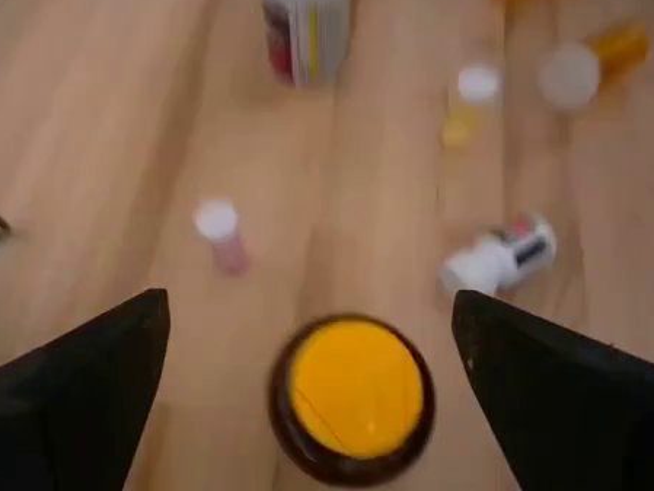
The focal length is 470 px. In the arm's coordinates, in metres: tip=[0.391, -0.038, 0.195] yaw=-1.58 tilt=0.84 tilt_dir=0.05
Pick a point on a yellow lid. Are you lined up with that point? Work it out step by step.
Yellow lid: at (354, 386)
Where the gripper would land, going straight down: (317, 377)
Error right in the image ≈ 0.013 m
Error up in the image ≈ -0.004 m
Image right, in the arm's axes = (cos(yaw), sin(yaw)) = (cos(-1.58), sin(-1.58)) = (-0.009, -1.000)
Image up, in the arm's axes = (-sin(yaw), cos(yaw)) = (1.000, -0.009)
Move = error right * image right + error up * image up = 0.013 * (-0.009, -1.000) + (-0.004) * (1.000, -0.009) = (-0.004, -0.013) m
Target = tip + move = (0.391, -0.038) + (-0.004, -0.013) = (0.387, -0.051) m
Length of the move = sqrt((-0.004)^2 + (-0.013)^2) = 0.014 m
Lined up (within 0.02 m)? 0.014 < 0.02, so yes
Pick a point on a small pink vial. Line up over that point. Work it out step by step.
Small pink vial: at (216, 216)
Where the gripper would land, going straight down: (317, 377)
Error right in the image ≈ -0.056 m
Error up in the image ≈ 0.109 m
Image right, in the arm's axes = (cos(yaw), sin(yaw)) = (cos(-1.58), sin(-1.58)) = (-0.009, -1.000)
Image up, in the arm's axes = (-sin(yaw), cos(yaw)) = (1.000, -0.009)
Move = error right * image right + error up * image up = -0.056 * (-0.009, -1.000) + 0.109 * (1.000, -0.009) = (0.110, 0.055) m
Target = tip + move = (0.391, -0.038) + (0.110, 0.055) = (0.501, 0.017) m
Length of the move = sqrt(0.110^2 + 0.055^2) = 0.123 m
Lined up before the move (within 0.02 m)? 0.123 >= 0.02, so no
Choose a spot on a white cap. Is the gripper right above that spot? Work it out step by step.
White cap: at (568, 76)
Where the gripper would land, going straight down: (317, 377)
Error right in the image ≈ 0.202 m
Error up in the image ≈ 0.239 m
Image right, in the arm's axes = (cos(yaw), sin(yaw)) = (cos(-1.58), sin(-1.58)) = (-0.009, -1.000)
Image up, in the arm's axes = (-sin(yaw), cos(yaw)) = (1.000, -0.009)
Move = error right * image right + error up * image up = 0.202 * (-0.009, -1.000) + 0.239 * (1.000, -0.009) = (0.237, -0.204) m
Target = tip + move = (0.391, -0.038) + (0.237, -0.204) = (0.628, -0.242) m
Length of the move = sqrt(0.237^2 + (-0.204)^2) = 0.313 m
Lined up (within 0.02 m)? 0.313 >= 0.02, so no
